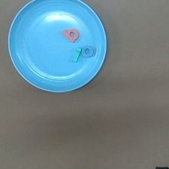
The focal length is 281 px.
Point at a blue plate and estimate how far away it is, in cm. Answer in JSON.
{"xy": [31, 64], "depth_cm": 58.7}
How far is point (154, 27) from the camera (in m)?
0.576
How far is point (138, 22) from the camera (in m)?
0.574
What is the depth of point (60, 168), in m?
0.638
